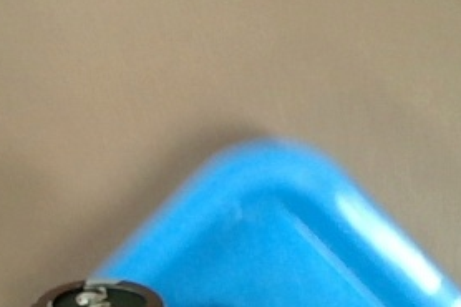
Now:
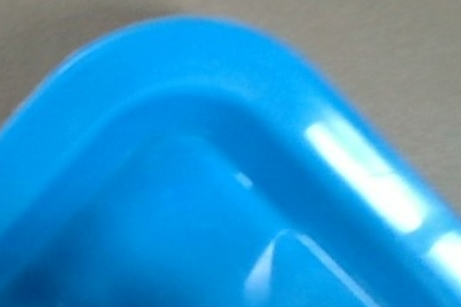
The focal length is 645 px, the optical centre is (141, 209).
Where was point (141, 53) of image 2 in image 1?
[252, 158]
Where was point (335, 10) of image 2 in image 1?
[355, 129]
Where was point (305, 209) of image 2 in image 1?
[337, 242]
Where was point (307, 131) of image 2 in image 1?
[337, 200]
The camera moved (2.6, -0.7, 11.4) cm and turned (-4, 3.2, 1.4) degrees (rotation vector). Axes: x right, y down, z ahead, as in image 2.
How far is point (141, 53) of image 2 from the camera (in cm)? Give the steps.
Same point in image 1: (252, 158)
Lens distortion: small
Without the rotation = (252, 158) rotated by (4, -3.2, -1.4) degrees = (214, 111)
Parallax in x = 214 − 141 = 73 px
Pixels from centre = 214 − 141 = 73 px
Depth = (focal length × move right − pixels from centre × move ahead) / parallax = (645 × 2.6 − 73 × 11.4) / 73 = (1677 − 832.2) / 73 = 844.8 / 73 = 11.6 cm
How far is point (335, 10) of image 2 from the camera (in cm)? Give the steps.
Same point in image 1: (355, 129)
Lens distortion: small
Without the rotation = (355, 129) rotated by (4, -3.2, -1.4) degrees = (315, 80)
Parallax in y = 80 − 10 = 70 px
Pixels from centre = 80 − 209 = -129 px
Depth = (focal length × move down − pixels from centre × move ahead) / parallax = (645 × (-0.7) − (-129) × 11.4) / 70 = (-451.5 − (-1470.6)) / 70 = 1019.1 / 70 = 14.6 cm
